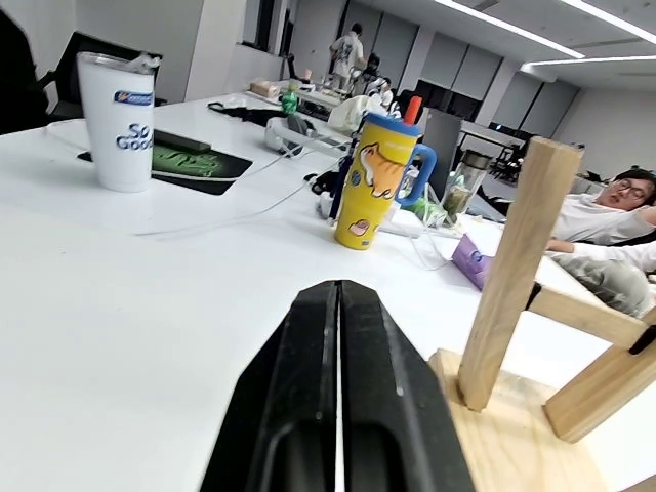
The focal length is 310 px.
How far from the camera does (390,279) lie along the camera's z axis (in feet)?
1.562

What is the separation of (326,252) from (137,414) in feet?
1.074

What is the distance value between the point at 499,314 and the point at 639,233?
1.507 metres

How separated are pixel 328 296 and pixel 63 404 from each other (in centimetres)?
22.9

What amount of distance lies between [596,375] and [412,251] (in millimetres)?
379

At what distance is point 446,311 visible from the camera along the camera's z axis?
0.445 metres

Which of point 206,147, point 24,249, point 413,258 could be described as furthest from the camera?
point 206,147

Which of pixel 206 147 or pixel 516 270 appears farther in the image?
pixel 206 147

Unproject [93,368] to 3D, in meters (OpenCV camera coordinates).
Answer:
(-0.178, 0.074, 0.230)

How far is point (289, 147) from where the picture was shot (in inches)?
34.79

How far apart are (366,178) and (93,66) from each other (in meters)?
0.368

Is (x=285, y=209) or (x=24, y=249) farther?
(x=285, y=209)

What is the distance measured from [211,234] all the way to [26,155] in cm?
33.0

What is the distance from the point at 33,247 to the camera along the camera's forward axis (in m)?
0.314

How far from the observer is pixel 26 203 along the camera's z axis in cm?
37.2

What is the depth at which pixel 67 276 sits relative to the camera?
297 millimetres

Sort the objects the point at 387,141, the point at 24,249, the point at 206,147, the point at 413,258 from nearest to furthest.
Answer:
the point at 24,249
the point at 387,141
the point at 413,258
the point at 206,147

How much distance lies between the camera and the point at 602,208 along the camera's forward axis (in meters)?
1.357

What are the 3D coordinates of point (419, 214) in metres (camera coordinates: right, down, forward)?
(0.194, -0.124, 0.708)

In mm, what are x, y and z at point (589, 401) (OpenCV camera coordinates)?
(194, 101, 236)

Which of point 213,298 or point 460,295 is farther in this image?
point 460,295

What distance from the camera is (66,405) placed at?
0.670 ft

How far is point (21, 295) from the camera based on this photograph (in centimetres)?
26.3
